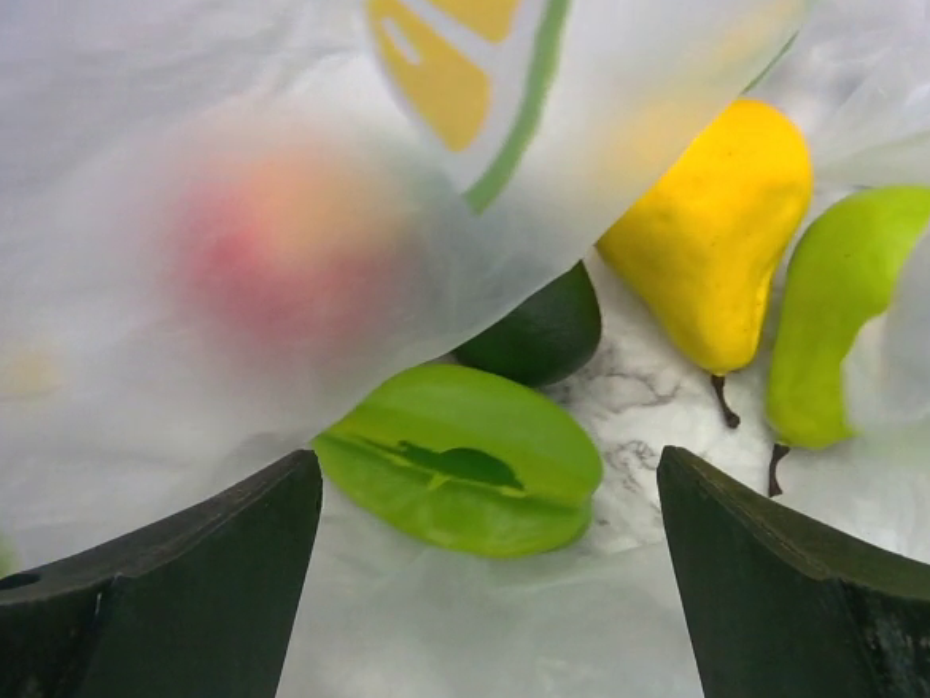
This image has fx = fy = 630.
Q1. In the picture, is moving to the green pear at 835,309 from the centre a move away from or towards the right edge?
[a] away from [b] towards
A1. b

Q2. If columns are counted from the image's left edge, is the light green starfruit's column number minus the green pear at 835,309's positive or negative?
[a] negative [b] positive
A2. a

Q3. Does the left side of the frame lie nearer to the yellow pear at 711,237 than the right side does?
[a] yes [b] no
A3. b

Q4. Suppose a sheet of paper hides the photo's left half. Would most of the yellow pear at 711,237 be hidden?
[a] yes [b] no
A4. b

